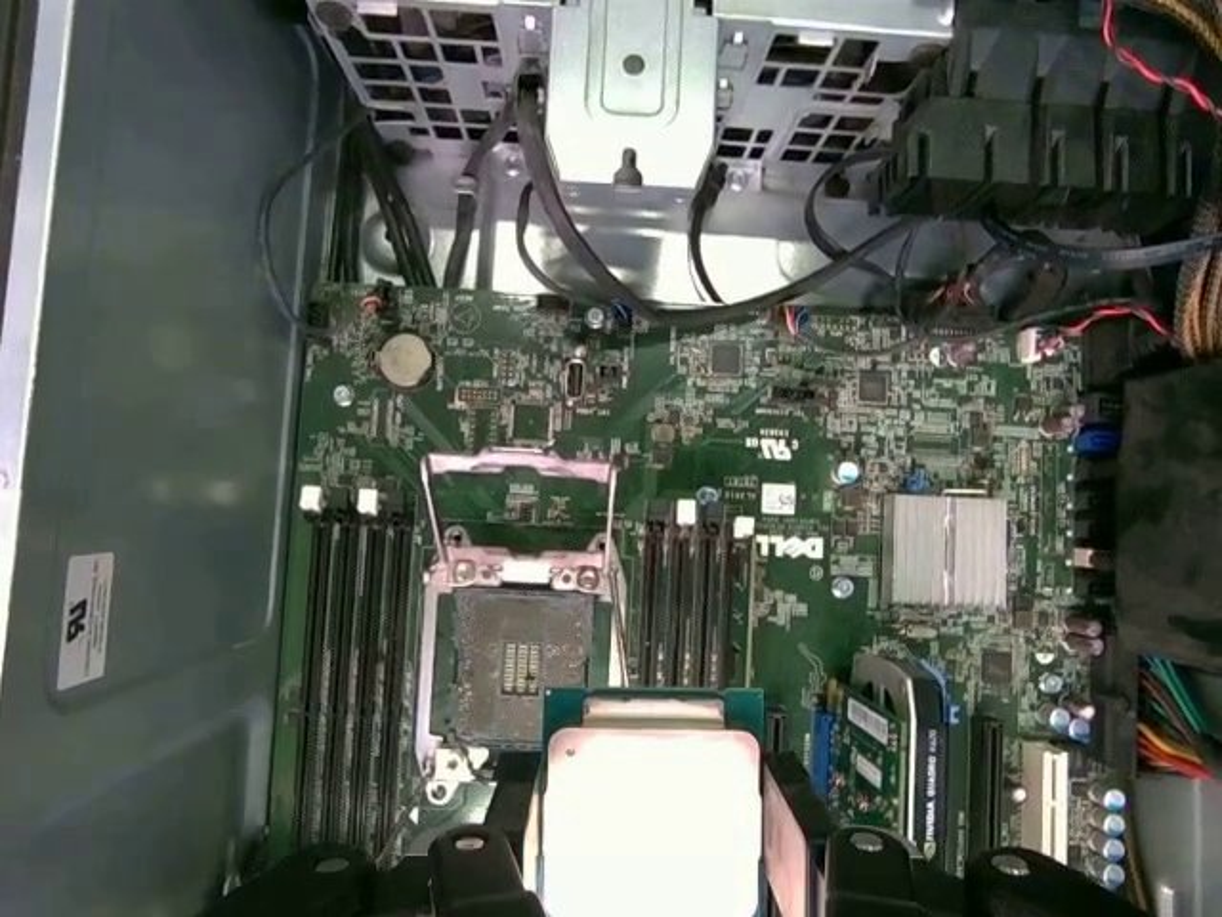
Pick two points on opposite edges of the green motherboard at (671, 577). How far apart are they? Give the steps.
Real size ~ 29.9 cm
Endpoints: (286, 570), (1067, 585)
Size in pixels = sqrt((1067 - 286)**2 + (585 - 570)**2) = 781 px
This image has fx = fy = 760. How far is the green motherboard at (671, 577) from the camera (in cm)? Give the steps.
Distance = focal length * real size / size in pixels = 760 * 29.9 / 781 = 29.1 cm
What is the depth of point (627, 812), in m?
0.146
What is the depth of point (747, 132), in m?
0.286
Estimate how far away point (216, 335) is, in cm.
22.4
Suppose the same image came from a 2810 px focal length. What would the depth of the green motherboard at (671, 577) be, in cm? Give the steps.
Distance = focal length * real size / size in pixels = 2810 * 29.9 / 781 = 107.6 cm
